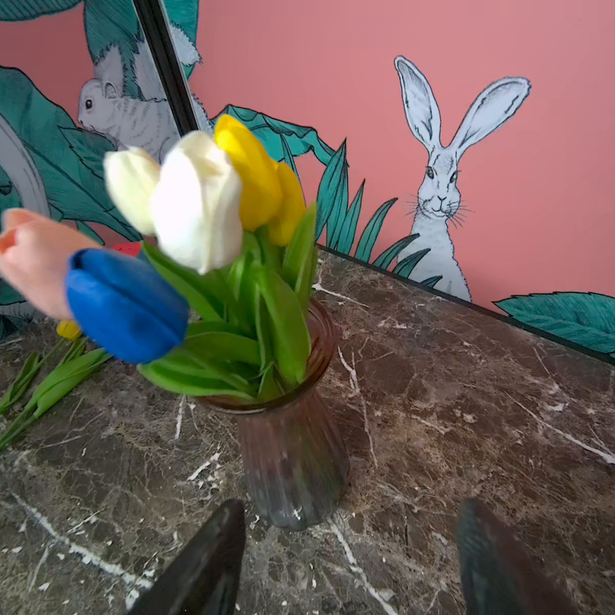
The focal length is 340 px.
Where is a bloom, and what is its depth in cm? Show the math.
Location: (29, 252)
Edges: (21, 293), (51, 220)
Apparent span = √((51 − 21)² + (293 − 220)²) = 79 px
True span ≈ 2.9 cm
Distance = focal length × true span / apparent span = 340 × 2.9 / 79 = 12.5 cm
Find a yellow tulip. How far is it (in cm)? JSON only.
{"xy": [261, 197], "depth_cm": 15.9}
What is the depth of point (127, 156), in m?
0.177
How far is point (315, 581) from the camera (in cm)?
31.5
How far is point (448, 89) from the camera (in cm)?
42.2
